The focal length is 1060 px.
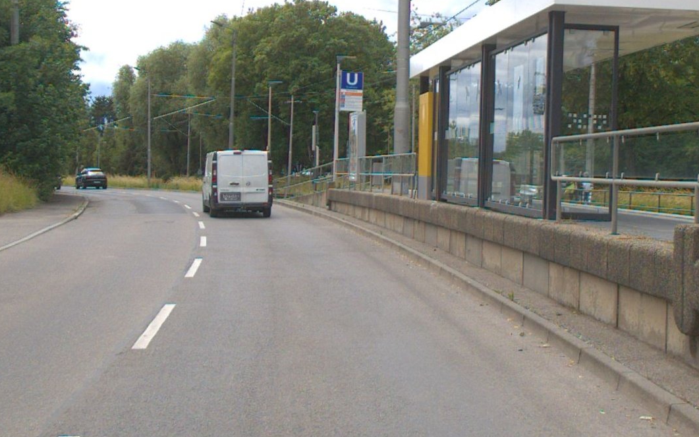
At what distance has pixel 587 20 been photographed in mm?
12630

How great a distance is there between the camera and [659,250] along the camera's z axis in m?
8.13

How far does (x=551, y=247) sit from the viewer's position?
11343 millimetres

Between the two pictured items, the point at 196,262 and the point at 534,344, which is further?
the point at 196,262

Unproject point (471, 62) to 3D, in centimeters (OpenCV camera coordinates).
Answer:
(209, -256, 1814)

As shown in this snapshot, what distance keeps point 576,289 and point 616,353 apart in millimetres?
2468

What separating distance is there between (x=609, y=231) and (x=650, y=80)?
138 ft

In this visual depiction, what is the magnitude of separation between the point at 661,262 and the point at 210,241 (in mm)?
15389

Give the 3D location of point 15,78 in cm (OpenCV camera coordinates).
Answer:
(-1254, -499, 3980)

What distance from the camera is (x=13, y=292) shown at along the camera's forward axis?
13.3 metres

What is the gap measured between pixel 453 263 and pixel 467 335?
602cm

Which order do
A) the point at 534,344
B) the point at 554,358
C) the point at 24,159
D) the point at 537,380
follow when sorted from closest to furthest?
the point at 537,380 < the point at 554,358 < the point at 534,344 < the point at 24,159

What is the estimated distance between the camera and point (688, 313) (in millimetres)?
7514

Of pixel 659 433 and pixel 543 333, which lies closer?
pixel 659 433

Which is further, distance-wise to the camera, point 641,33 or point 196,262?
point 196,262

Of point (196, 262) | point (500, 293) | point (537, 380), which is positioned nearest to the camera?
point (537, 380)

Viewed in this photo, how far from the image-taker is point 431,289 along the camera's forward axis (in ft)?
45.2

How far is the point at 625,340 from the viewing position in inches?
343

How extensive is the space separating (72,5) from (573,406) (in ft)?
150

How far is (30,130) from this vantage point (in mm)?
37806

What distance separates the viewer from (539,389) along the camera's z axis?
24.9 feet

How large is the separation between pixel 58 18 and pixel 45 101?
6.42 m

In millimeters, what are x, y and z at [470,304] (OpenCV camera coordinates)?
(1382, 943, 12251)
